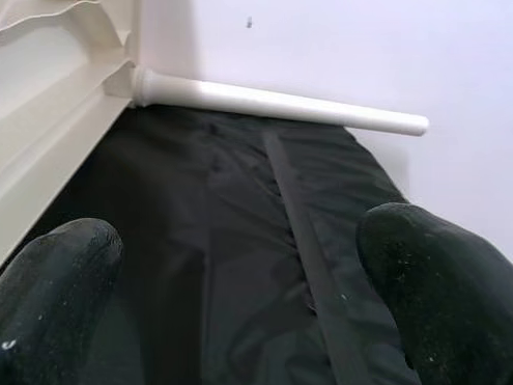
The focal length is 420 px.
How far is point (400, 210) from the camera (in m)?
0.089
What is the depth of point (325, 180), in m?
0.403
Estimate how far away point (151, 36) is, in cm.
50.4
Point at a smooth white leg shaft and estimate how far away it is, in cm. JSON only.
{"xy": [154, 88], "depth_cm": 53.5}
